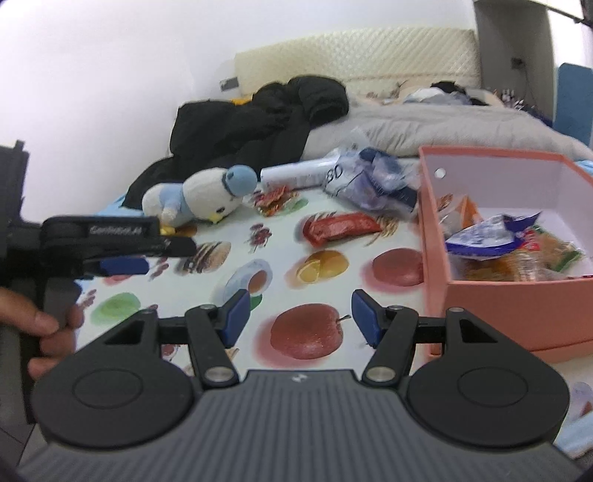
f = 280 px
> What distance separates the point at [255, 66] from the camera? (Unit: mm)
1777 mm
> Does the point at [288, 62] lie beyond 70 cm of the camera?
Yes
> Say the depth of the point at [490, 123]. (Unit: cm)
66.6 cm
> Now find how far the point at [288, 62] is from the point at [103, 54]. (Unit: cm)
127.4 cm
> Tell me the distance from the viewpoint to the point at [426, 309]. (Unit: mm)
277 mm
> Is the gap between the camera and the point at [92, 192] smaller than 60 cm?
No
